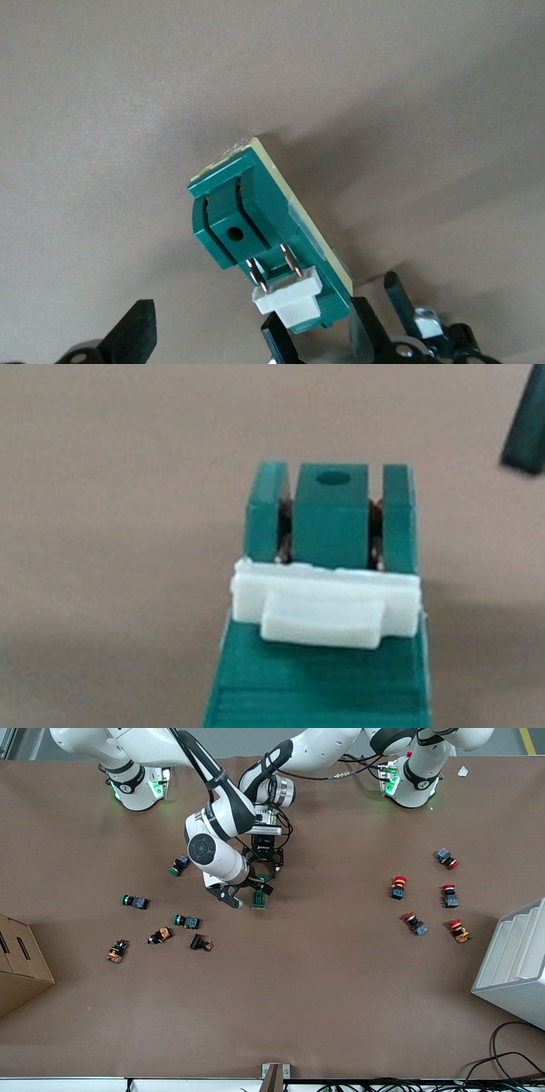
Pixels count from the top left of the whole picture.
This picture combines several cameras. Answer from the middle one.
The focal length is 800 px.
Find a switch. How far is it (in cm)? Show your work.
Position in the image: (315, 712)
Endpoints: (212, 683), (430, 683)
Apparent size = 430 - 212 = 218 px
Real size ≈ 4.3 cm
Distance = focal length * real size / apparent size = 800 * 4.3 / 218 = 15.8 cm
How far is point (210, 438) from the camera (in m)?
0.358
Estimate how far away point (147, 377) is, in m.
0.438
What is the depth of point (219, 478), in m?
0.322
